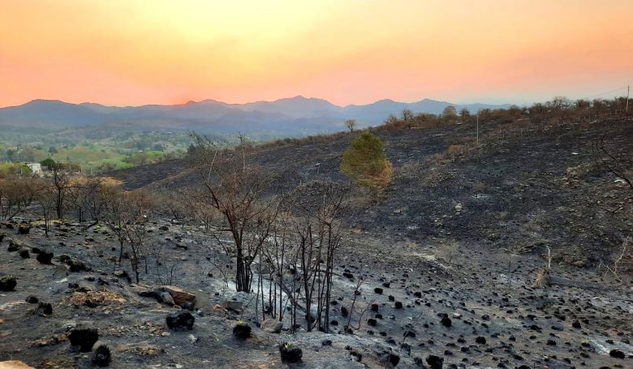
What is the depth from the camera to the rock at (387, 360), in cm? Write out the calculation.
Opposite edges: (379, 358), (400, 358)
Actual size across the line of sight: about 36.7 cm
Apparent size = 400 - 379 = 21 px
Focal length: about 360 px
Depth = focal length * actual size / apparent size = 360 * 36.7 / 21 = 629.1 cm
